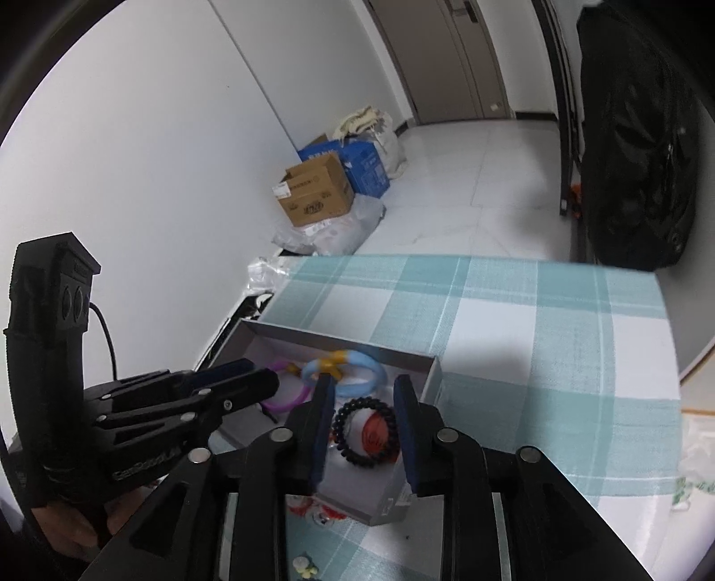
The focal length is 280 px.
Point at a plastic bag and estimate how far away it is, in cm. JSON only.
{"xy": [334, 237], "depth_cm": 99.9}
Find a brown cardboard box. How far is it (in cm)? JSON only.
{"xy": [313, 190], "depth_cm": 98.0}
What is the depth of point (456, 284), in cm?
25.4
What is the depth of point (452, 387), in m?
0.192
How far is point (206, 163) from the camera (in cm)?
78.6
